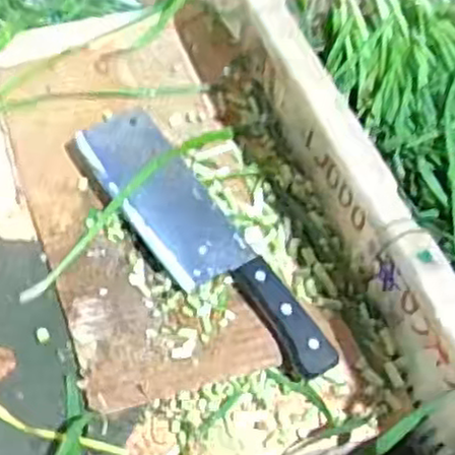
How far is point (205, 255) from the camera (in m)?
0.568
